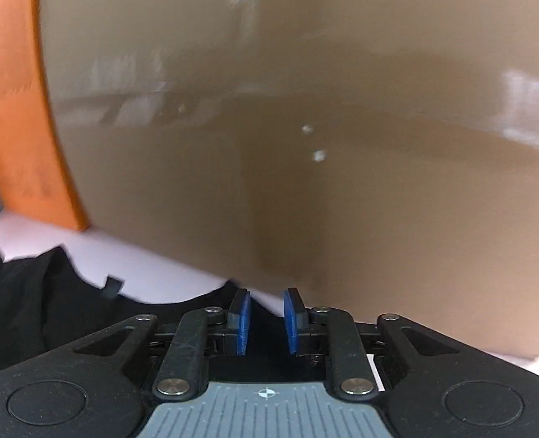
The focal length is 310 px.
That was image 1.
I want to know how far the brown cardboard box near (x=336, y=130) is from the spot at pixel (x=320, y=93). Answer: 0.7 in.
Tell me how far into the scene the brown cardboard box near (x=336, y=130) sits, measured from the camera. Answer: 5.3 in.
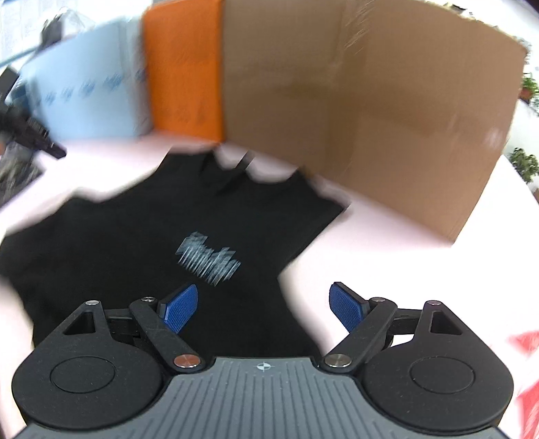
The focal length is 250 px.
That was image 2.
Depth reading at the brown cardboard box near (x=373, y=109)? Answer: 10.8 in.
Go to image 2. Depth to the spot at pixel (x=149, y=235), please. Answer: 11.0 in.
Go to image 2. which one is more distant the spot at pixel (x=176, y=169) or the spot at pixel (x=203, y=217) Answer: The spot at pixel (x=176, y=169).
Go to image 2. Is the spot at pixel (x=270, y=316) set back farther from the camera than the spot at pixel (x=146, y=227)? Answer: No.
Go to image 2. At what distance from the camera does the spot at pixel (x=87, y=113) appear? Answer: 18.3 in.
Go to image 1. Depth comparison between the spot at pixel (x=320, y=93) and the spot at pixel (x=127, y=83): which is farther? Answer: The spot at pixel (x=127, y=83).
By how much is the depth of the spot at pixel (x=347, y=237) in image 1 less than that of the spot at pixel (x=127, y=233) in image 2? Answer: 4.5 in.
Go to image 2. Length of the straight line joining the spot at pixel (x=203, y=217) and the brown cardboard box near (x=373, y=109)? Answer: 9.6 in.
